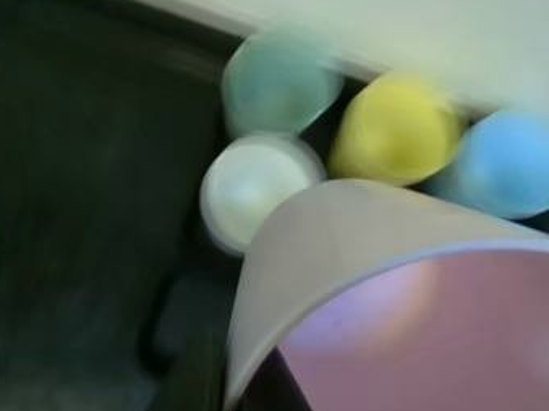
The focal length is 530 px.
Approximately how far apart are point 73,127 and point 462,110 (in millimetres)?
311

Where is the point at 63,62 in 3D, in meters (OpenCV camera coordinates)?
(-0.184, -0.126, 0.437)

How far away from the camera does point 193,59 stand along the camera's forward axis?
1.500 ft

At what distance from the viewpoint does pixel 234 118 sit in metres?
0.38

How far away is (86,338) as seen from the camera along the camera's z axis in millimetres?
384

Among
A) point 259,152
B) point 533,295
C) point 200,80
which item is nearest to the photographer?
point 533,295

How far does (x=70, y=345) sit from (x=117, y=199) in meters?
0.12

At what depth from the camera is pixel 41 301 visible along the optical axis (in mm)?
383

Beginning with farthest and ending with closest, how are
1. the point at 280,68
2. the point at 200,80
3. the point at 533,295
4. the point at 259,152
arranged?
the point at 200,80, the point at 280,68, the point at 259,152, the point at 533,295

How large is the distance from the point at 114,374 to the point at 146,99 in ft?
0.75

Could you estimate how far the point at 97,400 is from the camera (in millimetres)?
375

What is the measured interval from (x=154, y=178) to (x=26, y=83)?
5.52 inches

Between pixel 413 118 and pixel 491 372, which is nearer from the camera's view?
pixel 491 372

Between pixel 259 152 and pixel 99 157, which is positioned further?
pixel 99 157

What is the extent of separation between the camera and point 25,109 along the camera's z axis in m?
0.42

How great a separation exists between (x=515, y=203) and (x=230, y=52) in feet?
0.81

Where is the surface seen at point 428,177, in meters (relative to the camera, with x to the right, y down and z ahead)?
(0.110, -0.021, 0.401)

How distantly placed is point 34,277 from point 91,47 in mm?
207

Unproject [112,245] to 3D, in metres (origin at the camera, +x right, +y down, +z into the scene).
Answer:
(-0.129, 0.032, 0.406)

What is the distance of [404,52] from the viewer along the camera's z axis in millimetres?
412

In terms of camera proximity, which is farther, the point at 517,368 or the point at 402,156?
the point at 402,156

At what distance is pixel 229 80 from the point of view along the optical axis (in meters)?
0.38

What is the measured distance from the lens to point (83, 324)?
38.6cm
